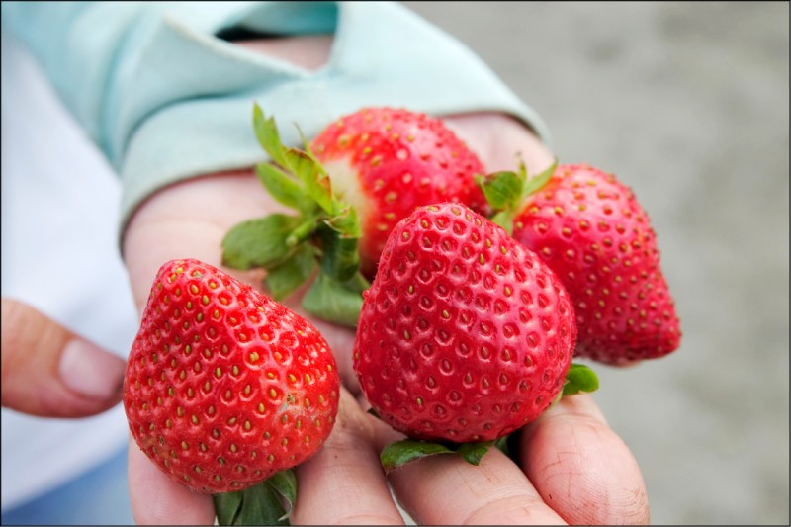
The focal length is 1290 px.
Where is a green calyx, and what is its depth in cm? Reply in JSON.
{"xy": [477, 450], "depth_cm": 22.9}
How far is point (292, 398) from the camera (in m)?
0.222
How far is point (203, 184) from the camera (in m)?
0.307
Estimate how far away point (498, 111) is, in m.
0.340
